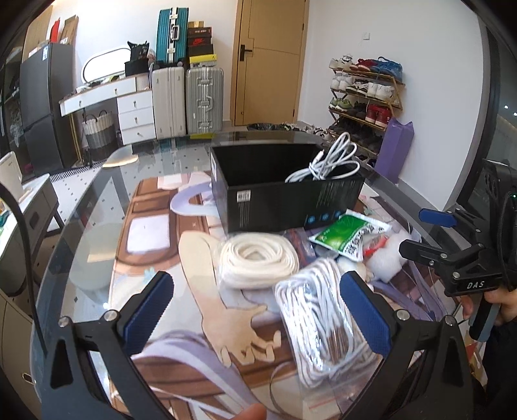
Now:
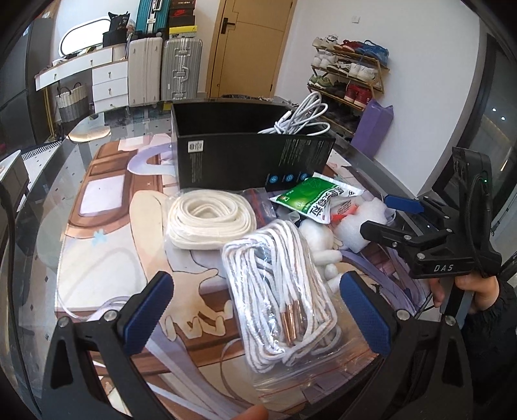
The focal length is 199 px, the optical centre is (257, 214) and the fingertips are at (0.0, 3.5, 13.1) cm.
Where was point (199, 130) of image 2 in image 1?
[243, 176]
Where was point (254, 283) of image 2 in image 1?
[304, 315]
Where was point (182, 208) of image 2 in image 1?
[233, 252]
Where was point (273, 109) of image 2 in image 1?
[305, 147]
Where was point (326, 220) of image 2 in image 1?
[359, 258]
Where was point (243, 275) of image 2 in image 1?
[294, 308]
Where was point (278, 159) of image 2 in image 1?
[316, 202]
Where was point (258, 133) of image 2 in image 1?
[298, 180]
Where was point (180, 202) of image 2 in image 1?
[230, 245]
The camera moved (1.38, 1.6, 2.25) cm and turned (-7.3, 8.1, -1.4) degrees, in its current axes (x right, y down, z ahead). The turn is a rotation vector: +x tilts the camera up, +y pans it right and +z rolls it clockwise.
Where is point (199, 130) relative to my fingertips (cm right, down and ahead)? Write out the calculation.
In image 1: (243, 176)
Lens distortion: too large to triangulate
Estimated depth ≈ 24.8 cm
Right of the camera ≈ -7.9 cm
Down from the camera ≈ -11.6 cm
Offset = (right, down, depth) - fingertips = (-7.9, -11.6, 24.8) - (0.0, 3.5, 13.1) = (-7.9, -15.1, 11.7) cm
Between the fingers? no
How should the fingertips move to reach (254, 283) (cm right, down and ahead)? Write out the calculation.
In image 1: (304, 315)
Lens distortion: too large to triangulate
Estimated depth ≈ 11.8 cm
Right of the camera ≈ -0.2 cm
Down from the camera ≈ 4.3 cm
Offset = (right, down, depth) - fingertips = (-0.2, 4.3, 11.8) - (0.0, 3.5, 13.1) = (-0.2, 0.8, -1.3) cm
Between the fingers? yes
